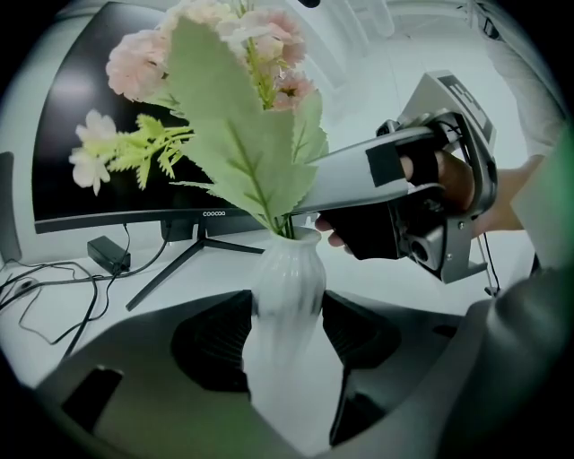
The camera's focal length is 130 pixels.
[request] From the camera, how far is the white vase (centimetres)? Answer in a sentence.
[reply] From the look of it, the white vase is 7.4 centimetres from the camera.
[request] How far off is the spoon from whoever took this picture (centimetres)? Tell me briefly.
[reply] I can't tell, because I don't see any spoon.
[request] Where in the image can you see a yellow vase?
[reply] I'd need a view that shows the yellow vase, and this one doesn't.
